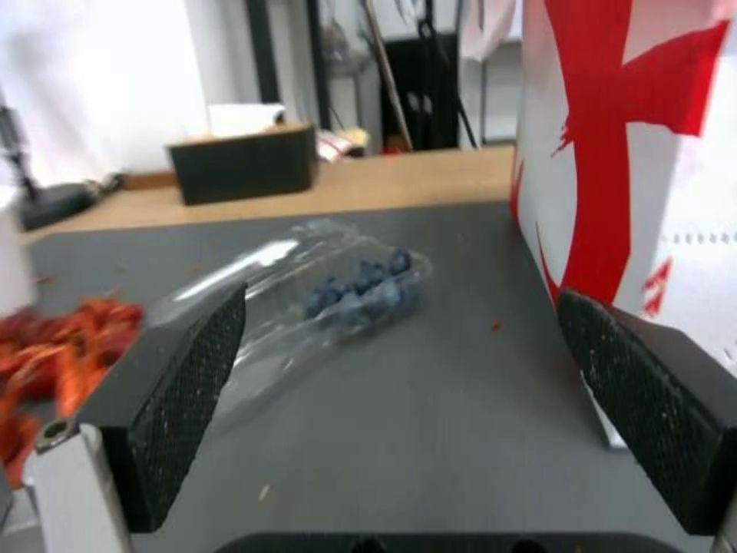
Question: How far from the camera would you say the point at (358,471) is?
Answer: 22 cm

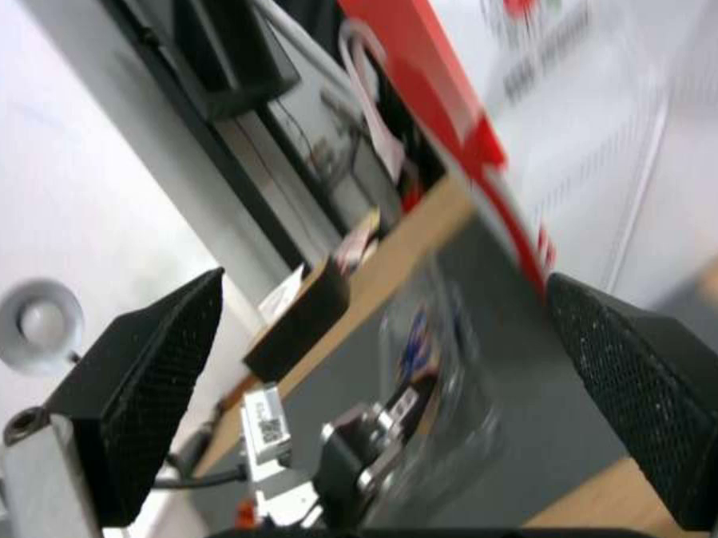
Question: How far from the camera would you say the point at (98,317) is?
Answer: 93 cm

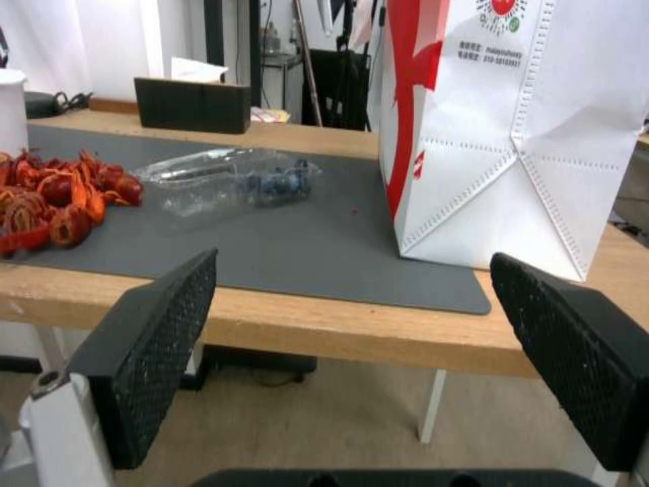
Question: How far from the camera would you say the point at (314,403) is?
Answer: 119 cm

